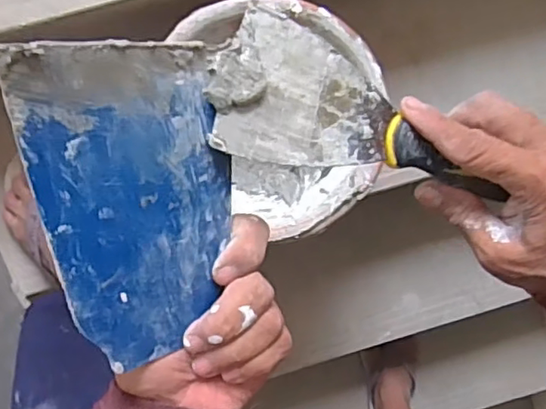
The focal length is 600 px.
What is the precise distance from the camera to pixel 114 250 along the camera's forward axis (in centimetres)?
26.5

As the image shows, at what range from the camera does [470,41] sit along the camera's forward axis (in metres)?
0.777

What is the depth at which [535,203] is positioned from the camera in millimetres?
309

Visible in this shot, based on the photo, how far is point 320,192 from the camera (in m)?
0.681

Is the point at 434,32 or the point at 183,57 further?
the point at 434,32

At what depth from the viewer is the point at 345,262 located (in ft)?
3.498

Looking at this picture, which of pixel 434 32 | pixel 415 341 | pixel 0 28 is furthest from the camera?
pixel 415 341

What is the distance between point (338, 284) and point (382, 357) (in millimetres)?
208

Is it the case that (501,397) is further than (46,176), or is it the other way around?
(501,397)

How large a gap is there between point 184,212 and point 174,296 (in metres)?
0.043

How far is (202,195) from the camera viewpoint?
29.4cm

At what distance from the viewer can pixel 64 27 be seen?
595mm

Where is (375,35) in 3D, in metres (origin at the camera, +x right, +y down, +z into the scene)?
(0.133, -0.217, 0.773)

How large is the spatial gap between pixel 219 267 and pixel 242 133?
2.75 inches

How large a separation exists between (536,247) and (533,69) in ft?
1.759

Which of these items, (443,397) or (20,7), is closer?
(20,7)

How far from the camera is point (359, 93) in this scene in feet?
1.033

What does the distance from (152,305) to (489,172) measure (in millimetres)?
185

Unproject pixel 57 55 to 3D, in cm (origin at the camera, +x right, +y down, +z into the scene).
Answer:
(-7.9, -5.5, 22.7)

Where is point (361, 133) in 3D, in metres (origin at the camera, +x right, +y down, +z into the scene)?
(0.047, -0.037, 0.315)

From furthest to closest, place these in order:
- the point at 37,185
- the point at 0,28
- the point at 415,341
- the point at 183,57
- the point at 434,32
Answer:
the point at 415,341, the point at 434,32, the point at 0,28, the point at 183,57, the point at 37,185

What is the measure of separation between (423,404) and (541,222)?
1024mm

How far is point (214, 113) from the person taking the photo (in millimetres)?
286
